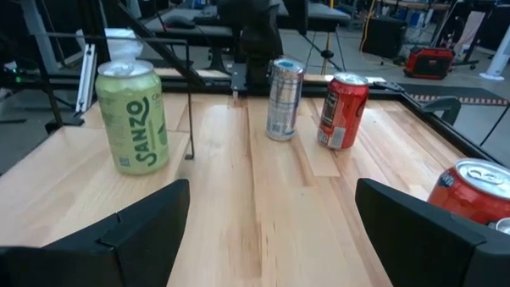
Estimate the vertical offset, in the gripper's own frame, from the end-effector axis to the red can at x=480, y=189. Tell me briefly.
Nudge it 5.8 cm down.
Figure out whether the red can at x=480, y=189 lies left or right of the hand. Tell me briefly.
Confirmed: right.
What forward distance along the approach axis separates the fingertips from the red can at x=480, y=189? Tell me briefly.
9.7 cm ahead.
